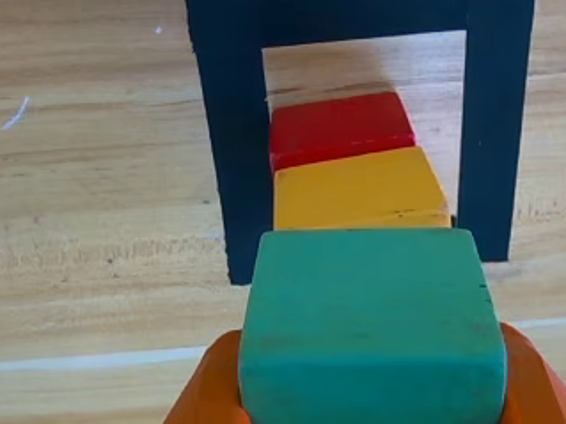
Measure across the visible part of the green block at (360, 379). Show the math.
Physical span ≈ 4.1 cm
Edge pixels: (240, 379), (504, 379)
Span in pixels = 504 − 240 = 264 px
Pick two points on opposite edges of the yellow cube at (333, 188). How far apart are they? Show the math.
Physical span ≈ 4.1 cm
Edge pixels: (275, 190), (438, 186)
Span in pixels = √((438 − 275)² + (190 − 186)²) = 163 px
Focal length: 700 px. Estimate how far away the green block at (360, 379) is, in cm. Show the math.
Distance = focal length × physical span ÷ span in pixels = 700 × 4.1 ÷ 264 = 10.9 cm
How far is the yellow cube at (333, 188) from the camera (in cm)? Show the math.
Distance = focal length × physical span ÷ span in pixels = 700 × 4.1 ÷ 163 = 17.6 cm
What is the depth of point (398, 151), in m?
0.185
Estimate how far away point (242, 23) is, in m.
0.207
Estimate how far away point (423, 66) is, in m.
0.217
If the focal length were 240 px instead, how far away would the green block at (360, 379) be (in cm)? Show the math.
Distance = focal length × physical span ÷ span in pixels = 240 × 4.1 ÷ 264 = 3.7 cm
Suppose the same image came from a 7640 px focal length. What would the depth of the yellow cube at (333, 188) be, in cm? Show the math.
Distance = focal length × physical span ÷ span in pixels = 7640 × 4.1 ÷ 163 = 192.2 cm
